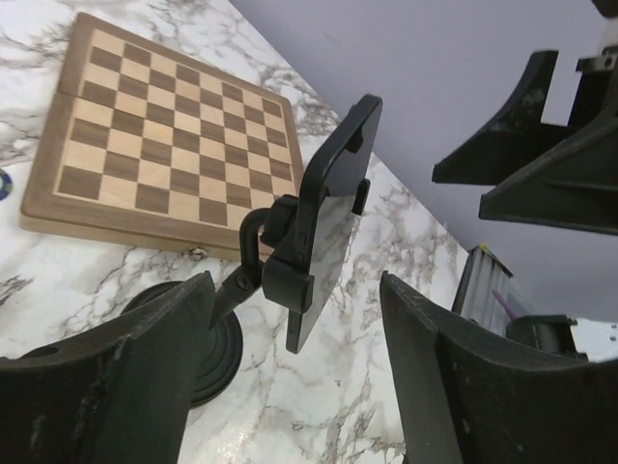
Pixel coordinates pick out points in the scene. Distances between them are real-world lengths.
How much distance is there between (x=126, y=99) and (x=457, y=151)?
1.131 ft

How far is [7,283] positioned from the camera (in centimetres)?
28.5

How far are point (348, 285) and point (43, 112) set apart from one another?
38.5 centimetres

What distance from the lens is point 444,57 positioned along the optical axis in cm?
60.7

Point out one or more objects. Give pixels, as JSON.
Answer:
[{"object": "phone", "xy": [333, 207]}]

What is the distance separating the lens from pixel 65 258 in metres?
0.317

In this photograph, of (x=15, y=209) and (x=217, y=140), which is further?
(x=217, y=140)

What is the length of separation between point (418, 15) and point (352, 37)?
0.377ft

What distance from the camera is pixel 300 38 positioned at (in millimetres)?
698

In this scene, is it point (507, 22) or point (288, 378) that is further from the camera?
point (507, 22)

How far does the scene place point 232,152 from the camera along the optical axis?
45.8cm

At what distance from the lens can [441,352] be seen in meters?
0.083

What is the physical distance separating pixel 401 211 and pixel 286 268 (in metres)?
0.523

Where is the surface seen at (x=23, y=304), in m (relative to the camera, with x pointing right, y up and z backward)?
(-0.219, -0.051, -0.285)

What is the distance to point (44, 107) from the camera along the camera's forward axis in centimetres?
37.6

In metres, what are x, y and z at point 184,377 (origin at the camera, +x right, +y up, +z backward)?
(-0.040, -0.045, -0.120)

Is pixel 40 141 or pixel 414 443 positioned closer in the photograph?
pixel 414 443

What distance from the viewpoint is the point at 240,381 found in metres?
0.349
